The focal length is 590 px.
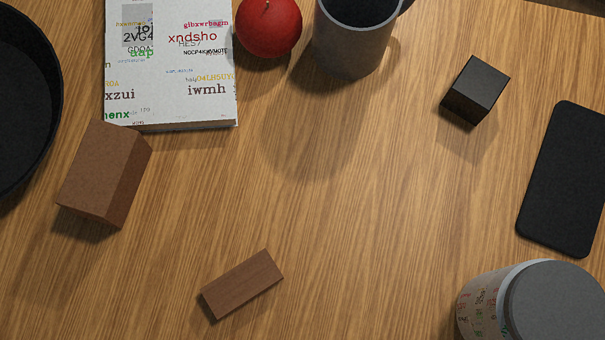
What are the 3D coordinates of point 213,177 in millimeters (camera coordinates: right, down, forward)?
(-91, 8, 594)

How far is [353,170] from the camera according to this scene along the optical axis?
0.600 m

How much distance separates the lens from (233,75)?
59.8 cm

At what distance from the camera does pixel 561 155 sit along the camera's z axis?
0.602 meters

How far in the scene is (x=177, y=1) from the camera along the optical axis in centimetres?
61.8

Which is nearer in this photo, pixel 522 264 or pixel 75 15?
pixel 522 264

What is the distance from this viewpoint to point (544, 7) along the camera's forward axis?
0.655 m

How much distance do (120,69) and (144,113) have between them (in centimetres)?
5.5

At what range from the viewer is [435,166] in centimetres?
60.3

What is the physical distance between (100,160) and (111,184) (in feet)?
0.081

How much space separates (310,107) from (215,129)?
0.334ft

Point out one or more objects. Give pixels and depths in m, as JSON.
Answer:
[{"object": "box", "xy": [105, 173], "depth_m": 0.529}, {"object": "block", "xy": [475, 90], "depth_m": 0.578}, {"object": "phone", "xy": [566, 183], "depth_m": 0.594}]

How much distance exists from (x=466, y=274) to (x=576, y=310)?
5.75 inches

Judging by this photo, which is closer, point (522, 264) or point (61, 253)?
point (522, 264)

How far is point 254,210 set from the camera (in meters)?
0.586

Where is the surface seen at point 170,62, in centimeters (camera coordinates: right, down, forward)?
(-13.5, -11.0, 60.0)

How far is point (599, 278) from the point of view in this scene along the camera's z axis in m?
0.578

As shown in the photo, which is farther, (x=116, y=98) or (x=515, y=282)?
(x=116, y=98)
